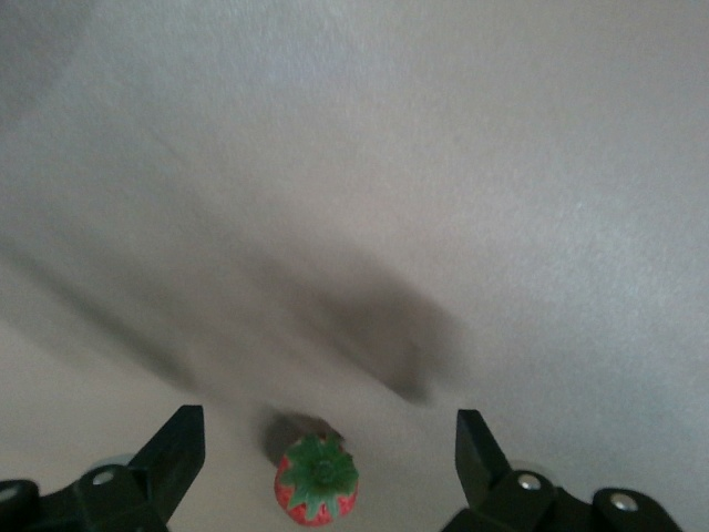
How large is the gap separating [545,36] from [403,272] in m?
0.09

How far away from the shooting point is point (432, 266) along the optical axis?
0.15 m

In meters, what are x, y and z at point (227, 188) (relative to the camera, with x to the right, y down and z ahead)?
(-0.046, -0.029, 0.153)

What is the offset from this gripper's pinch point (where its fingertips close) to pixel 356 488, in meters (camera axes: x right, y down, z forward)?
(0.010, 0.022, 0.001)

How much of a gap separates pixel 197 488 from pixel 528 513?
148 millimetres

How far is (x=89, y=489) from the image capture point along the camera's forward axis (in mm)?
100

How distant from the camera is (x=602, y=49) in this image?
5.30 inches

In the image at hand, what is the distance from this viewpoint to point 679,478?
0.559 feet

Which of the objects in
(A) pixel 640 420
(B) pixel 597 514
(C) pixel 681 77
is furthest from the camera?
(A) pixel 640 420

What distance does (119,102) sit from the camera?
0.15 metres

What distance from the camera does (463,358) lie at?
16.3cm

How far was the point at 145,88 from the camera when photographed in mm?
146

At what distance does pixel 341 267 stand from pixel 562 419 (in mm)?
105

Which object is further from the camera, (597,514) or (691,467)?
(691,467)

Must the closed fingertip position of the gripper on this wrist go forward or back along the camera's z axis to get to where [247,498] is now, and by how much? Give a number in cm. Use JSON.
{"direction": "forward", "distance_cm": 2.1}

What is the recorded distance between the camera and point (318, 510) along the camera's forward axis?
16.0 cm

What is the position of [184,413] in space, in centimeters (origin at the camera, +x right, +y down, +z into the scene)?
(-5.7, 4.7, 14.1)

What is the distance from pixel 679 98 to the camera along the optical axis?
13.7 cm

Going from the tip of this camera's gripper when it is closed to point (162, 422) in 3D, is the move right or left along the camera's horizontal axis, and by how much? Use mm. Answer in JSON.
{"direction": "left", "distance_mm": 71}

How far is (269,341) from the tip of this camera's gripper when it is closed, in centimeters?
4.2

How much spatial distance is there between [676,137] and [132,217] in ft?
0.62

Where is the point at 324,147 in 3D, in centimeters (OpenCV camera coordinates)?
(-1.2, -4.2, 14.7)

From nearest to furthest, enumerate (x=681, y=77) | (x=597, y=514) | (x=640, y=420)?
(x=597, y=514) < (x=681, y=77) < (x=640, y=420)

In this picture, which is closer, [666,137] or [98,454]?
[666,137]

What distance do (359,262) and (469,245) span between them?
4.0 cm

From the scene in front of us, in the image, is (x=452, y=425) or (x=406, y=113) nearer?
(x=406, y=113)

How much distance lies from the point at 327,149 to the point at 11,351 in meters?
0.15
